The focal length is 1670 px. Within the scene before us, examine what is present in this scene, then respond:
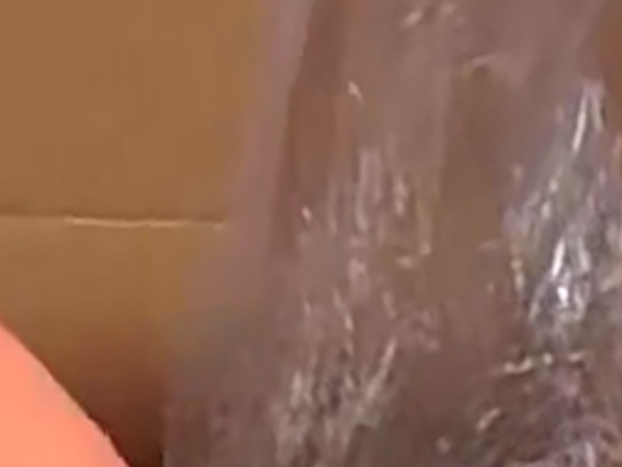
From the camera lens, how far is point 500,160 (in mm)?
641

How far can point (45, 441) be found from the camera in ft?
1.138

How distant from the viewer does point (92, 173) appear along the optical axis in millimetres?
874

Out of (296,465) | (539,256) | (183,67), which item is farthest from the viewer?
(183,67)

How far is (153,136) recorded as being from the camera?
84.9cm

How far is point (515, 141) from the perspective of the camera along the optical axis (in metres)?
0.638

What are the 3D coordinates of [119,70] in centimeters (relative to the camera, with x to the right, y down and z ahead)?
(-9.2, -7.8, 79.4)

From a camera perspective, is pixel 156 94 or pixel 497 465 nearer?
pixel 497 465

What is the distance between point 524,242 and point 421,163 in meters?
0.052

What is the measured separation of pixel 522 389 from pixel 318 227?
4.21 inches

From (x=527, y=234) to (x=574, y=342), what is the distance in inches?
1.97

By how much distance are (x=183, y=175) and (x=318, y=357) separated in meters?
0.224

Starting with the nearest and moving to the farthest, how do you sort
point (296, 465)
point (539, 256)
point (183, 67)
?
point (539, 256), point (296, 465), point (183, 67)

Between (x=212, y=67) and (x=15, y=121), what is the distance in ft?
0.355

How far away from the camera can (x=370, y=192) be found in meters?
0.684

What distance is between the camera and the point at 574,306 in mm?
657

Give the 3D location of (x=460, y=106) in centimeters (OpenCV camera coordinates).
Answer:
(5.7, -4.9, 64.2)

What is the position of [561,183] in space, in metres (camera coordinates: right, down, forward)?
(0.096, -0.020, 0.647)

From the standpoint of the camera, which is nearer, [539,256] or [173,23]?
[539,256]

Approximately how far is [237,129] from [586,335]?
25.2cm

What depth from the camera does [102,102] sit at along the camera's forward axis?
0.822 meters

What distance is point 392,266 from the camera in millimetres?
660

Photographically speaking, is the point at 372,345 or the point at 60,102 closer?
the point at 372,345
